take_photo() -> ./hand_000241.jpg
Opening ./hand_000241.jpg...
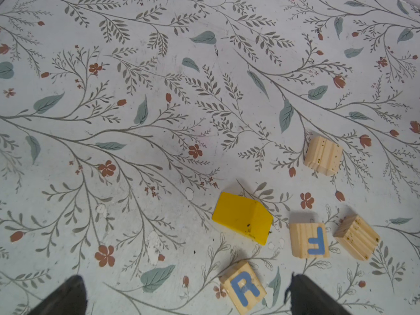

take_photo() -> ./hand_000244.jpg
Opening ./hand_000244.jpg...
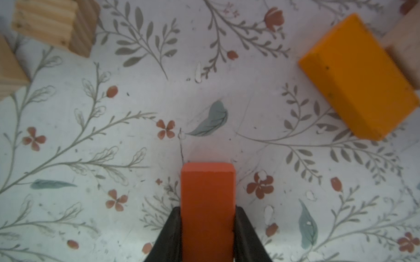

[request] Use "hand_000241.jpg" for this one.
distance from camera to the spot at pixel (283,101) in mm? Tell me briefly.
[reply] The spot at pixel (283,101) sits 267 millimeters from the camera.
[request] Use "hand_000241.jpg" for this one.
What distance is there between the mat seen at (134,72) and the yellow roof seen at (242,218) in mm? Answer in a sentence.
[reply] Measured in 3D, the distance from the mat seen at (134,72) to the yellow roof seen at (242,218) is 186 millimeters.
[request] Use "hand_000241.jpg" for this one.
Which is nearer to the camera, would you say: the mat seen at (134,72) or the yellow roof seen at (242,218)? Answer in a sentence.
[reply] Comparing the mat seen at (134,72) with the yellow roof seen at (242,218), the nearer to the camera is the yellow roof.
